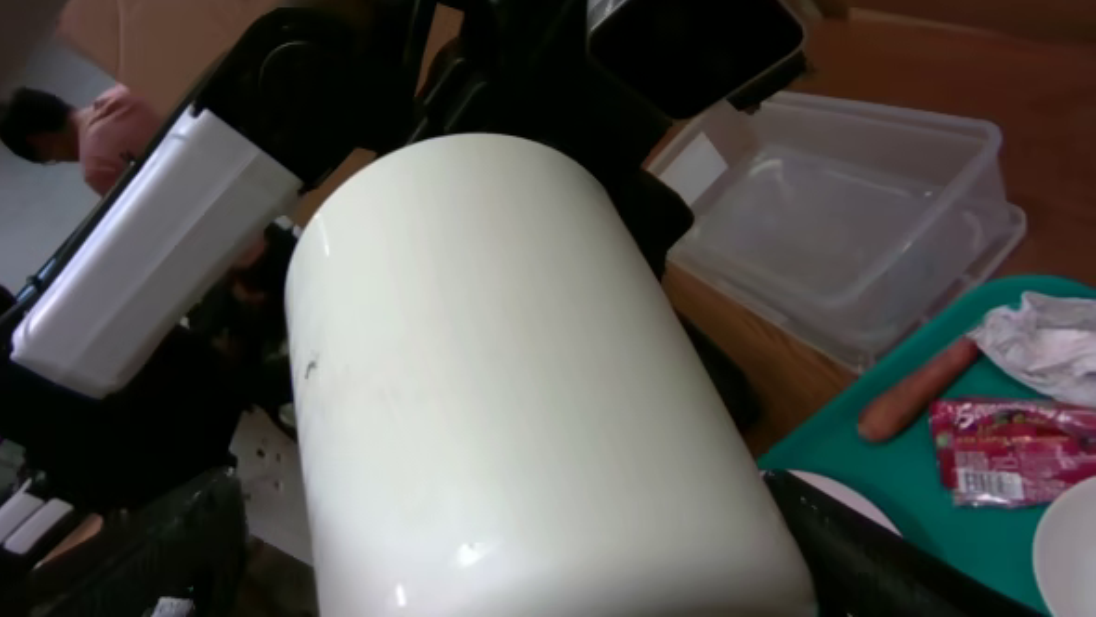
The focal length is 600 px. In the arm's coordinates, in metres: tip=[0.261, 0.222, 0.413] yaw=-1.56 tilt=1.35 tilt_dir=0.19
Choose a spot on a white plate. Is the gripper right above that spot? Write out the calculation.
White plate: at (1065, 534)
Spot straight below the gripper: (495, 500)
Gap right in the picture ~ 0.105 m
Gap up in the picture ~ 0.109 m (as if seen from straight overhead; perspective puts the point's pixel below the landing spot)
Picture right, in the arm's axes = (cos(yaw), sin(yaw)) = (cos(-1.56), sin(-1.56)) = (0.011, -1.000)
Picture up, in the arm's axes = (-sin(yaw), cos(yaw)) = (1.000, 0.011)
Move = gap right * picture right + gap up * picture up = 0.105 * (0.011, -1.000) + 0.109 * (1.000, 0.011) = (0.110, -0.104) m
New position = tip + move = (0.261, 0.222) + (0.110, -0.104) = (0.371, 0.118) m
Distance to move = sqrt(0.110**2 + (-0.104)**2) = 0.151 m
Lined up (within 0.02 m)? 0.151 >= 0.02, so no
